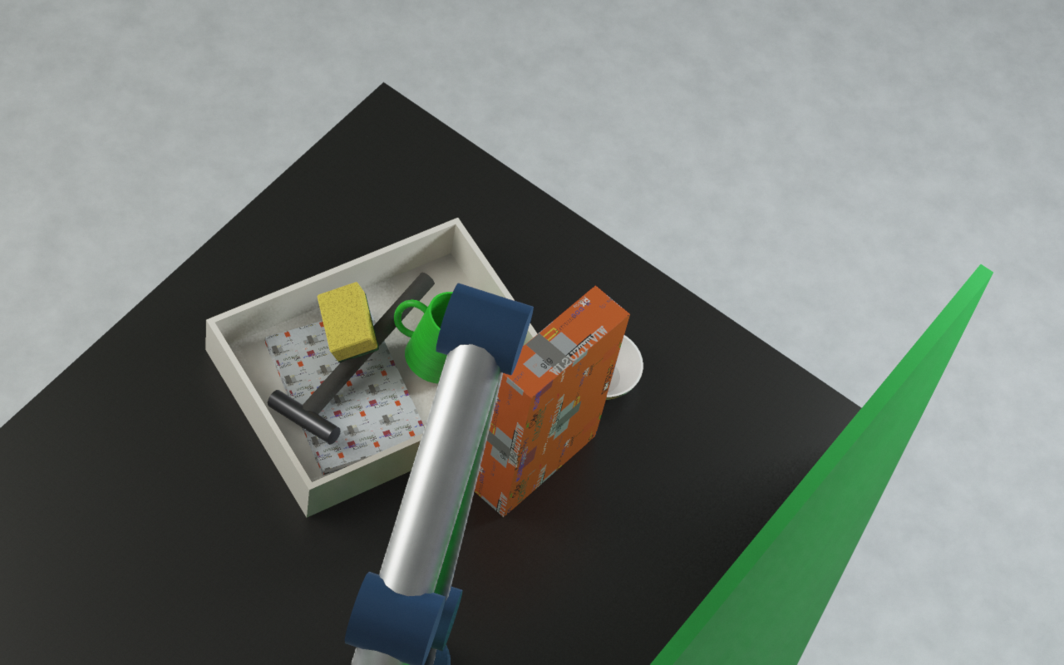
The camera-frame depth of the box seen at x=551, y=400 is 3.0 meters.
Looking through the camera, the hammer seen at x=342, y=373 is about 3.2 meters away.
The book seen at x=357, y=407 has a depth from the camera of 3.2 meters.
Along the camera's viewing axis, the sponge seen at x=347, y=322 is 3.2 meters out.
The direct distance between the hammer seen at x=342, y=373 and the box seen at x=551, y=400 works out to 0.4 meters.
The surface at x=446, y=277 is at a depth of 3.4 meters.
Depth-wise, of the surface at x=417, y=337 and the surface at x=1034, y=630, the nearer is the surface at x=417, y=337.
